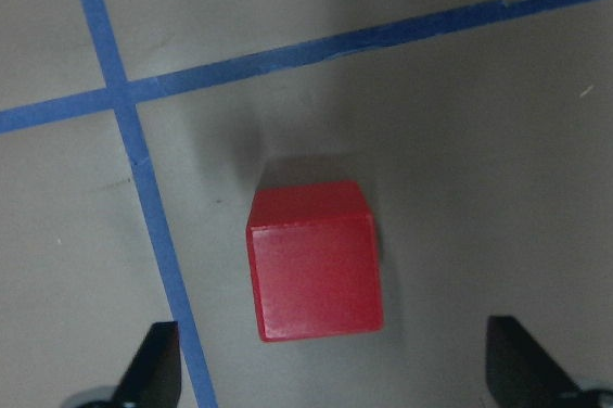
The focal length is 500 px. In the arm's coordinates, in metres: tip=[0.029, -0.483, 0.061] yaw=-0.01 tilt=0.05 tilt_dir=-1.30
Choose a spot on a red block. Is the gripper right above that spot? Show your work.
Red block: at (310, 233)
Spot straight below the gripper: (322, 286)
Error right in the picture ≈ -0.004 m
Error up in the picture ≈ 0.021 m
Picture right, in the arm's axes = (cos(yaw), sin(yaw)) = (cos(-0.01), sin(-0.01)) = (1.000, -0.010)
Picture up, in the arm's axes = (-sin(yaw), cos(yaw)) = (0.010, 1.000)
Move = error right × picture right + error up × picture up = -0.004 × (1.000, -0.010) + 0.021 × (0.010, 1.000) = (-0.004, 0.021) m
Target = tip + move = (0.029, -0.483) + (-0.004, 0.021) = (0.025, -0.462) m
Length of the move = √((-0.004)² + 0.021²) = 0.021 m
Lined up (within 0.02 m)? 0.021 ≥ 0.02, so no
